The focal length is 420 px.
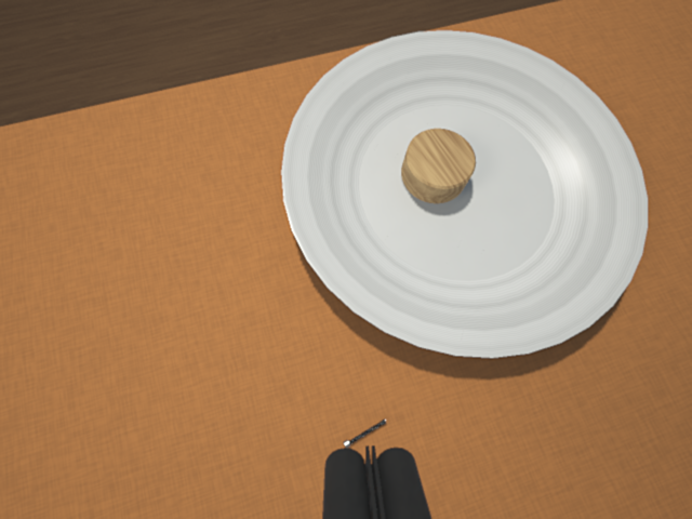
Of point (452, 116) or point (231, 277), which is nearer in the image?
point (231, 277)

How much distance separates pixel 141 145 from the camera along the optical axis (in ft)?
0.974

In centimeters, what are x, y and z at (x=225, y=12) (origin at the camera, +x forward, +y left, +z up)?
(132.4, 38.4, 78.6)

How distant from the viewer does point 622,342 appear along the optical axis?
0.265 meters

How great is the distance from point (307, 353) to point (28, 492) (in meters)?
0.166

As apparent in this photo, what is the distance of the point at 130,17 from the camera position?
51.20 inches

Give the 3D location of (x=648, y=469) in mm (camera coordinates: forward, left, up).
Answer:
(241, -175, -122)

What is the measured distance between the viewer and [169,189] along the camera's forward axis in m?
0.287

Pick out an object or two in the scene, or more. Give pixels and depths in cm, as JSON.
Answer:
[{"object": "bolt", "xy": [363, 434], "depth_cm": 23.8}, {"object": "plate", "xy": [508, 225], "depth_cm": 28.4}, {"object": "cylinder", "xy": [437, 165], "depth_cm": 27.0}]

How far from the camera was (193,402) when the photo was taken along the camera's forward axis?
243 mm

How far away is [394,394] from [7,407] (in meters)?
0.223

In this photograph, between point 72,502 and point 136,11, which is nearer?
point 72,502

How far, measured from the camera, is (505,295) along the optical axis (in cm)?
26.3

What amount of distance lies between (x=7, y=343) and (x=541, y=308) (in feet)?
1.059

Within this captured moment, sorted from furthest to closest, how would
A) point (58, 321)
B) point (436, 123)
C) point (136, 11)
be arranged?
point (136, 11)
point (436, 123)
point (58, 321)

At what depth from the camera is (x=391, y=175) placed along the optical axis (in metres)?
0.293

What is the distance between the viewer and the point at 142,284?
0.867ft

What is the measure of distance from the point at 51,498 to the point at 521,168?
0.354 metres
